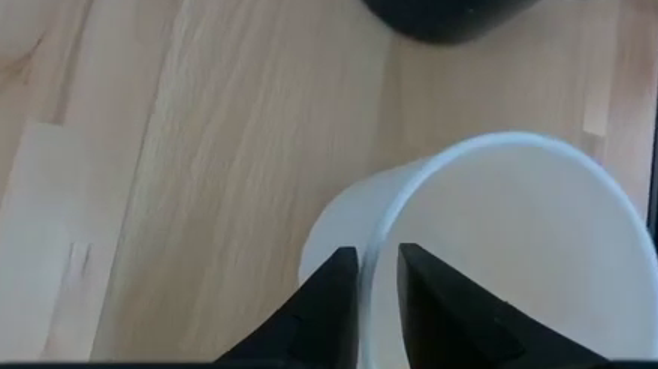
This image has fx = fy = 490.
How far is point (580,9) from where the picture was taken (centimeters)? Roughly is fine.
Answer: 24 centimetres
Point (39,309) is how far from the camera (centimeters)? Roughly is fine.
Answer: 29 centimetres
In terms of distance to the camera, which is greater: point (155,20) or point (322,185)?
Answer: point (155,20)
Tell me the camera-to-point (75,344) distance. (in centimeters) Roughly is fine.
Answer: 30 centimetres
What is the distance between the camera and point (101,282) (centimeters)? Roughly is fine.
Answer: 31 centimetres
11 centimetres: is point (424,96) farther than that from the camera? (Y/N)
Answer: Y
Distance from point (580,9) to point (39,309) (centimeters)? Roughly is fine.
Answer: 35 centimetres
